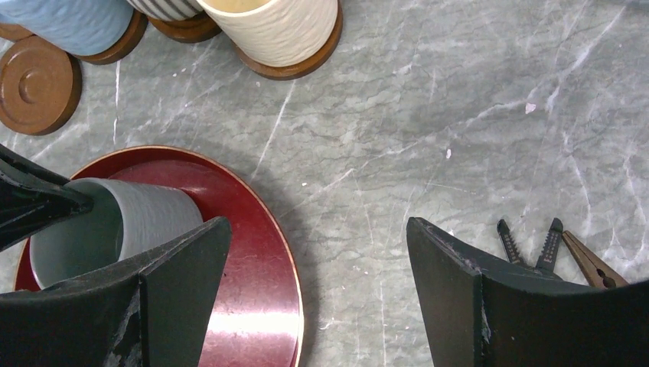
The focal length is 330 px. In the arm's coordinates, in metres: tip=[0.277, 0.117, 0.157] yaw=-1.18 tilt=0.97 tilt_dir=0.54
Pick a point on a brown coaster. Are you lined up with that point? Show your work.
Brown coaster: pixel (39, 69)
Where the gripper would land, going straight down: (362, 217)
Gap right in the image ~ -0.353 m
Gap up in the image ~ 0.163 m
Image right, in the arm's axes = (cos(yaw), sin(yaw)) = (cos(-1.18), sin(-1.18)) = (0.381, -0.925)
Image up, in the arm's axes = (-sin(yaw), cos(yaw)) = (0.925, 0.381)
Move = gap right * image right + gap up * image up = -0.353 * (0.381, -0.925) + 0.163 * (0.925, 0.381) = (0.016, 0.389) m
Target = tip + move = (0.277, 0.117) + (0.016, 0.389) = (0.293, 0.506) m
Distance to move = sqrt(0.016**2 + 0.389**2) = 0.389 m
Lined up (within 0.02 m)? 0.389 >= 0.02, so no
